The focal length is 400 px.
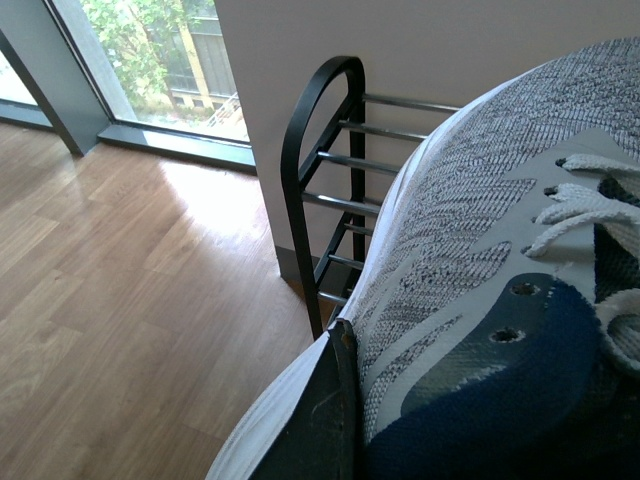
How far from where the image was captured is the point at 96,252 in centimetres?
113.3

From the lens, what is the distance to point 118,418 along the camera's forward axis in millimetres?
808

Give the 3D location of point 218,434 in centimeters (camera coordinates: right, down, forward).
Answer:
(-19.7, 36.8, 77.4)

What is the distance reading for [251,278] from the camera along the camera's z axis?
1.034 metres

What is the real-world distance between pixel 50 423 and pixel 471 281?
1005 millimetres

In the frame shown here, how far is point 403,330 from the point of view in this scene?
0.082 meters

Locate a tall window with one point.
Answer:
(151, 60)

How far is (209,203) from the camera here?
1248 mm

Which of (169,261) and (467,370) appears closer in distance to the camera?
(467,370)

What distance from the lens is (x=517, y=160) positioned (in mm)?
107

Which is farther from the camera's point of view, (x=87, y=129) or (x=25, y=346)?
(x=87, y=129)

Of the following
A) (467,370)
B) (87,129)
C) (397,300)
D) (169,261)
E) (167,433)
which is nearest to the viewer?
(467,370)

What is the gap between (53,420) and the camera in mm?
818

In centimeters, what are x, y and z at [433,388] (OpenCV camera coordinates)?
(1.8, 2.3, 6.4)

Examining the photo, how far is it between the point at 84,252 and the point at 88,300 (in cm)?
18.7

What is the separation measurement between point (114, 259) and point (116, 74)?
77.3 cm

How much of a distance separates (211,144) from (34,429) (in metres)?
0.980

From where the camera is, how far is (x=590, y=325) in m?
0.062
